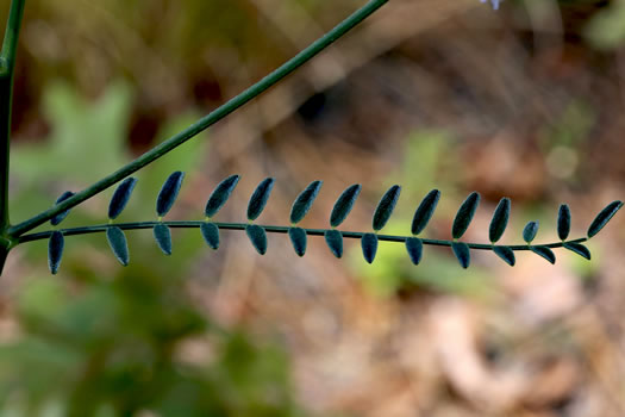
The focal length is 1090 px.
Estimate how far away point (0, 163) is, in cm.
18.7
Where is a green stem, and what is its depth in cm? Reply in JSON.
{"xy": [275, 231], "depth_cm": 18.4}
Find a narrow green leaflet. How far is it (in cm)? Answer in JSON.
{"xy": [464, 215], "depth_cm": 19.5}
